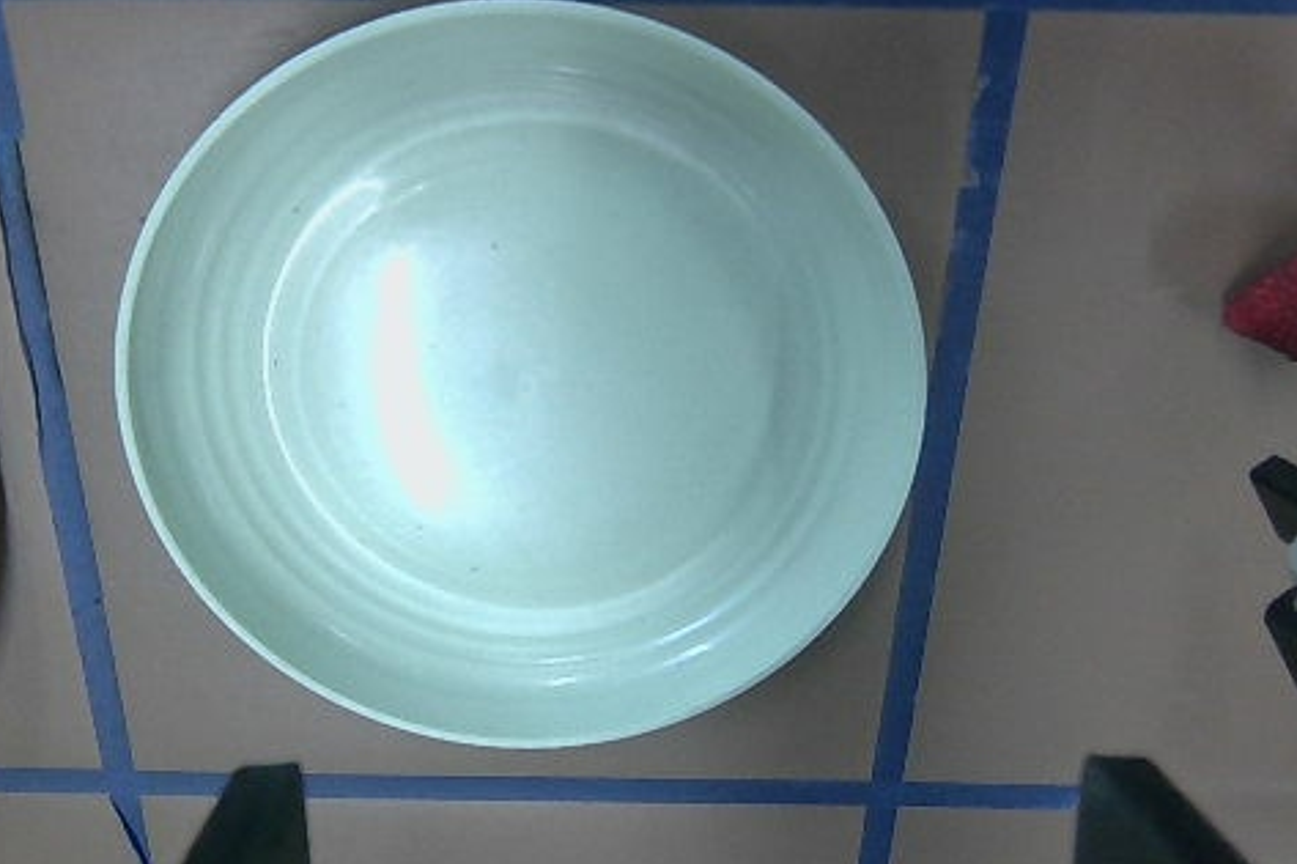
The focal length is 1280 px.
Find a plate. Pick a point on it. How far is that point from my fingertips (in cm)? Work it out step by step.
Where the fingertips would meet: pixel (688, 788), depth ≈ 15.9 cm
Plate: pixel (516, 355), depth ≈ 32.5 cm
Ahead = object depth - fingertip depth = 32.5 - 15.9 = 16.6 cm
Right of the fingertips ≈ -3.2 cm
Down from the fingertips ≈ -7.0 cm
Distance = √(ahead² + right² + down²) = √(16.6² + (-3.2)² + (-7.0)²) = 18.3 cm
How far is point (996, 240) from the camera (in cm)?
31.7
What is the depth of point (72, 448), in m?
0.343
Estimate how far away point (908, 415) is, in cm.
31.3
